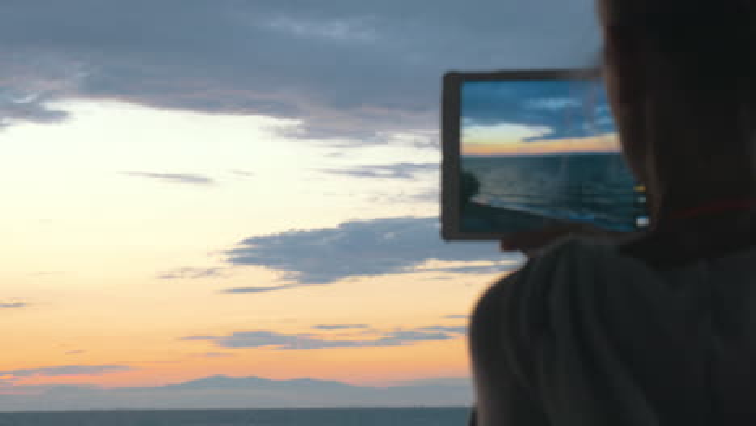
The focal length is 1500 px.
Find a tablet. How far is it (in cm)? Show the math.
Location: (532, 155)
Edge pixels: (443, 134), (643, 187)
Span in pixels = sqrt((643 - 443)**2 + (187 - 134)**2) = 207 px
Real span ~ 20.5 cm
Distance = focal length * real span / span in pixels = 1500 * 20.5 / 207 = 148.6 cm
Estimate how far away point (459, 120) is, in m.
1.461
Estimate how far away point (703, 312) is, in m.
1.072
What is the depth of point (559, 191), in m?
1.489
